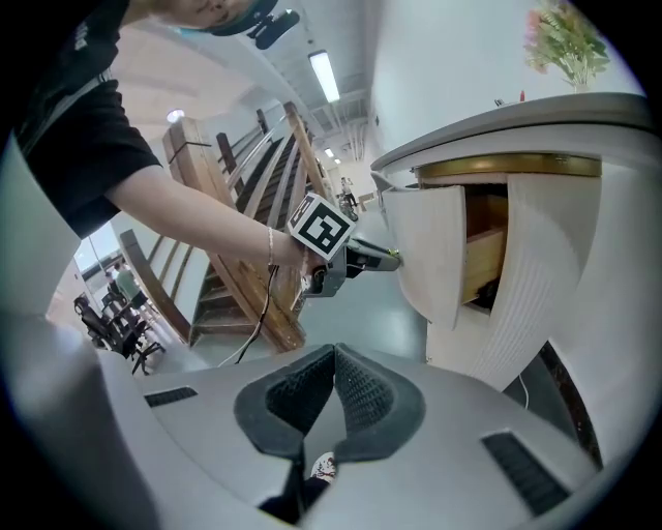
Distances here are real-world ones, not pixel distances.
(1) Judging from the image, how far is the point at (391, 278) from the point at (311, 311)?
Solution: 71.0 centimetres
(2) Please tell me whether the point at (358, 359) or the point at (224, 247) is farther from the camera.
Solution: the point at (224, 247)
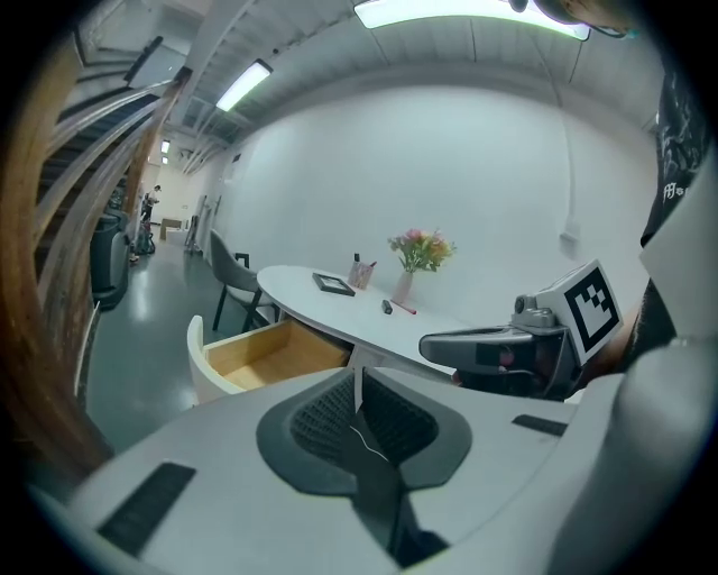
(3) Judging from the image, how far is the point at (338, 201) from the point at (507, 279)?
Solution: 106.6 centimetres
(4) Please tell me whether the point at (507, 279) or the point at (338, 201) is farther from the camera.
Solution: the point at (338, 201)
